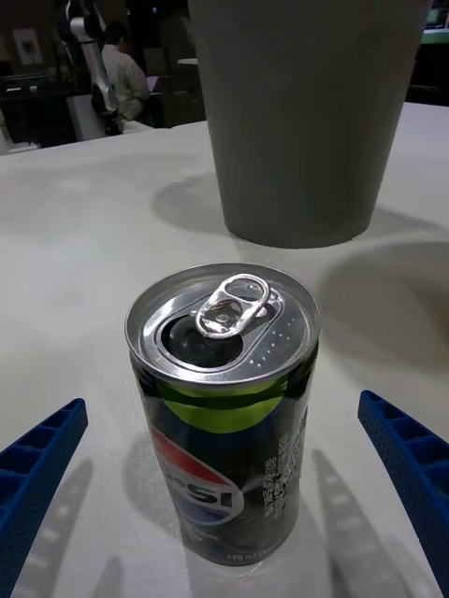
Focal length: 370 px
Hey, which is nearer the camera, the spot at pixel x=157, y=90 or the spot at pixel x=318, y=76?
A: the spot at pixel x=318, y=76 B: the spot at pixel x=157, y=90
Answer: A: the spot at pixel x=318, y=76
Tell me how far into the scene the spot at pixel x=120, y=347 sits, measured from the camera.
A: 244 millimeters B: 383 millimeters C: 156 millimeters D: 99 millimeters
Answer: A: 244 millimeters
The spot at pixel x=137, y=257 is further than the spot at pixel x=177, y=434 by how much?
A: 501 millimeters B: 255 millimeters C: 130 millimeters
Answer: B: 255 millimeters
For this image, is the camera closer to the spot at pixel x=117, y=66 or not, when compared with the spot at pixel x=157, y=206?
A: Yes B: No
Answer: B: No
Could you work out the distance between the spot at pixel x=157, y=206 and the spot at pixel x=177, y=434?
A: 633 millimeters B: 397 millimeters
Answer: B: 397 millimeters
